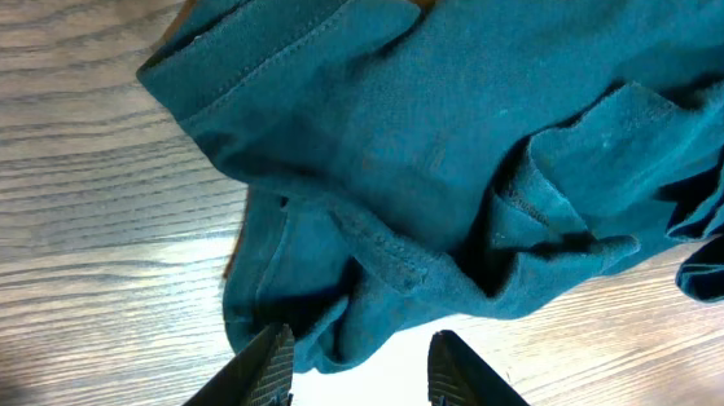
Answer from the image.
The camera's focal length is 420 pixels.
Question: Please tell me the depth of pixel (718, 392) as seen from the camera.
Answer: 42.5 centimeters.

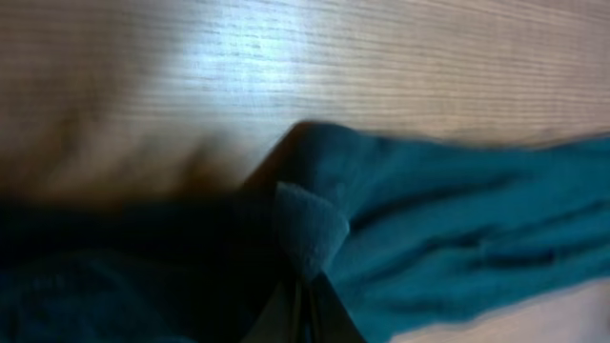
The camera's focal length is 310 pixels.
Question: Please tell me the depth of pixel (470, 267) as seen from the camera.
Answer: 24.8 centimeters.

